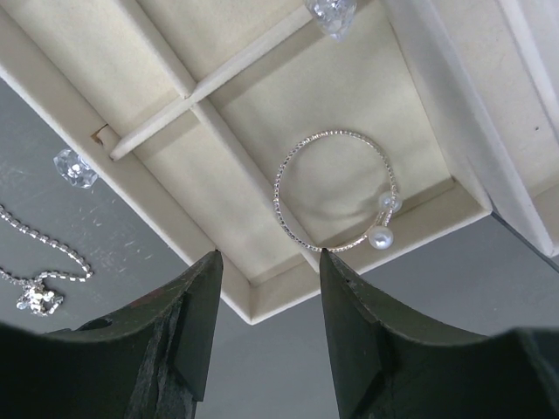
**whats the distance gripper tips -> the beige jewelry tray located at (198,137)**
65 mm

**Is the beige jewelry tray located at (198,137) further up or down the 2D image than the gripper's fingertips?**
up

